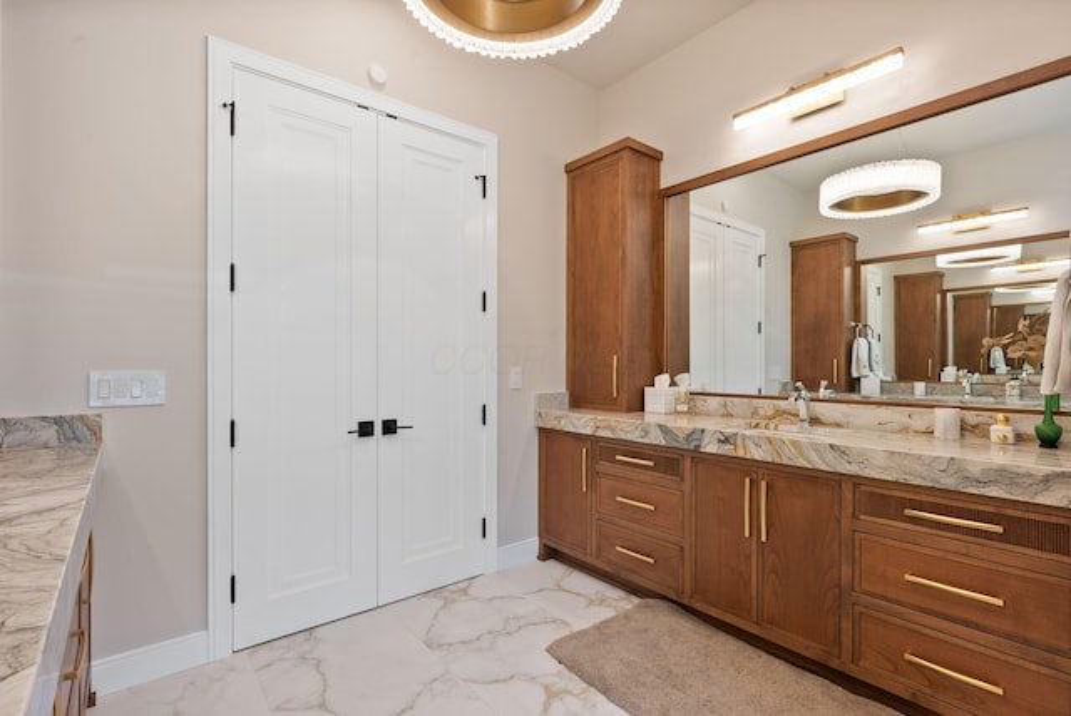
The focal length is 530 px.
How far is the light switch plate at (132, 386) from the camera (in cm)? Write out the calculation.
Edge pixels: (88, 389), (166, 388)
True size ≈ 28.9 cm
Size in the image = √((166 − 88)² + (389 − 388)²) = 78 px
Distance = focal length × true size ÷ size in the image = 530 × 28.9 ÷ 78 = 196.4 cm
